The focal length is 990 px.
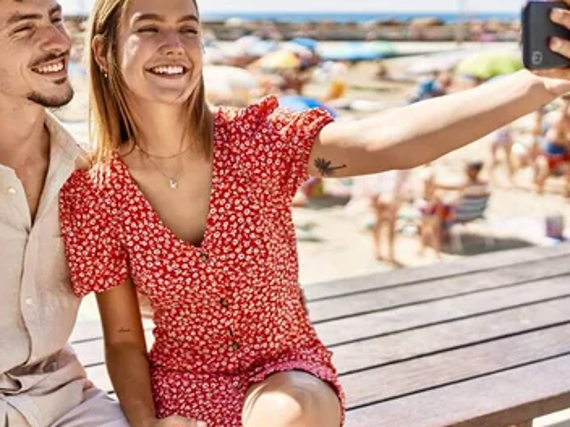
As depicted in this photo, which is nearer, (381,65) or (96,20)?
(96,20)

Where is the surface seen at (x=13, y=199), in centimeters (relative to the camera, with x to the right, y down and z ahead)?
(-55, -3, 198)

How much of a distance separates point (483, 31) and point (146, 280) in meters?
64.3

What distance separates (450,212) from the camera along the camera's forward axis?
31.2 feet

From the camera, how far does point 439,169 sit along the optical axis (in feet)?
44.3

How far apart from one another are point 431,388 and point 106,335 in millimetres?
908

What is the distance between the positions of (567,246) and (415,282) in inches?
34.7

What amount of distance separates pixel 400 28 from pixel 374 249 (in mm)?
58119

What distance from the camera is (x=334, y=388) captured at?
6.84ft

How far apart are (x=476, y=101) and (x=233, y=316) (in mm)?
668

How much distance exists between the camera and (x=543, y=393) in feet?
8.54

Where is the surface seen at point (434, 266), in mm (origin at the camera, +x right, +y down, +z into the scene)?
(581, 205, 3886)

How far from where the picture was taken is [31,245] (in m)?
2.01

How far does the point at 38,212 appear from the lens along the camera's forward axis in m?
2.03

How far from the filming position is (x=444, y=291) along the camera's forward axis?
3.56 meters

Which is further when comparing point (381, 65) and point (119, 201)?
point (381, 65)

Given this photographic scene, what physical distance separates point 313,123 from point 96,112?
490mm

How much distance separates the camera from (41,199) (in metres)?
2.03

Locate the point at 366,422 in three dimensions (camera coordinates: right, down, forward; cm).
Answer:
(20, 50, 239)

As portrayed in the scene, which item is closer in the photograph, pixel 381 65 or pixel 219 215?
pixel 219 215

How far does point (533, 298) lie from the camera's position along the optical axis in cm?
348
